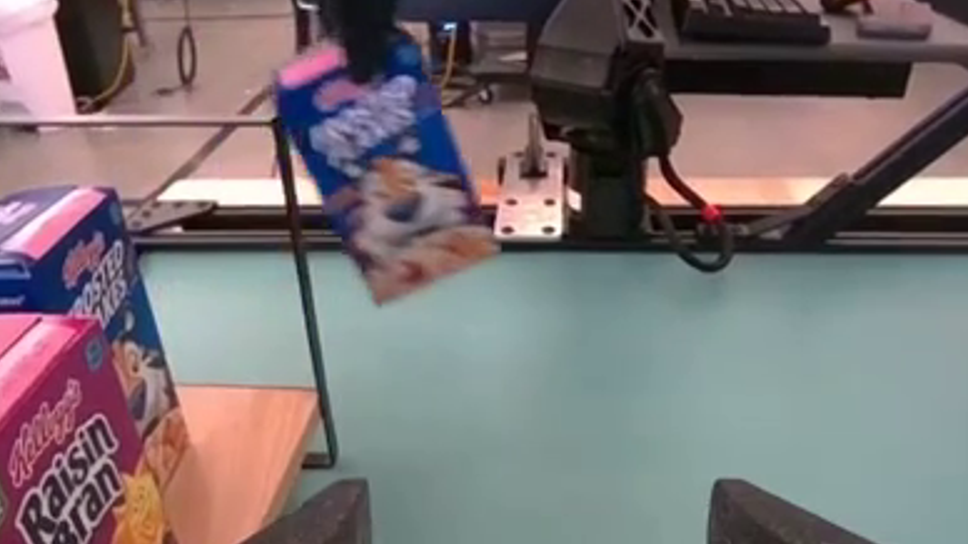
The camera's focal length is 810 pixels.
gap between jaw tips and the held box @ <382, 160>?
30 cm.
